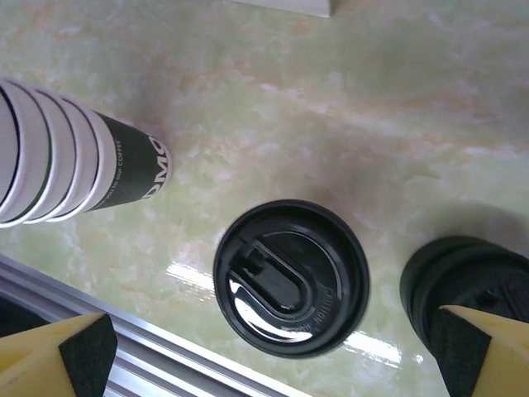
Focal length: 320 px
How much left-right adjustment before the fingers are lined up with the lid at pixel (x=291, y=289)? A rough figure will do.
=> 1 centimeter to the right
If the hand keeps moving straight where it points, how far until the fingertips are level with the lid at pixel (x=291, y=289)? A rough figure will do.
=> Around 6 centimeters
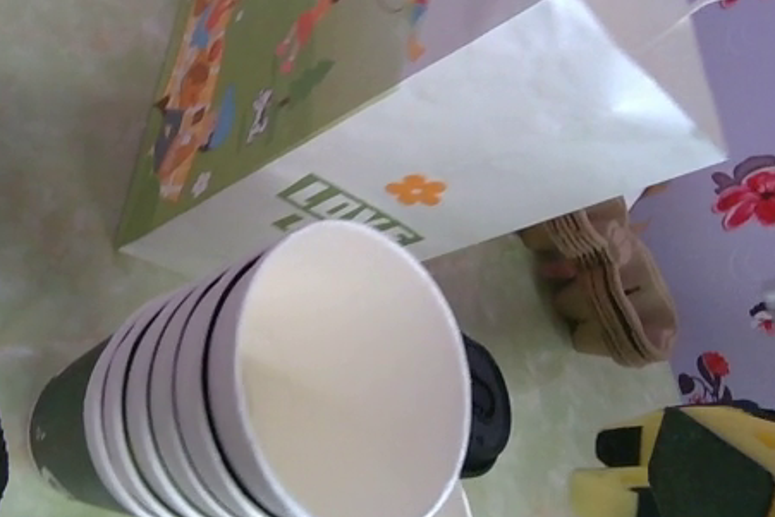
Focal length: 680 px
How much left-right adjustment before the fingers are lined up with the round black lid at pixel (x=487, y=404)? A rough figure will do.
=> 10 centimeters to the right
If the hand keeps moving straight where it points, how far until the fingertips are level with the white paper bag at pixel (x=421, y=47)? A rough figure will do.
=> Around 15 centimeters
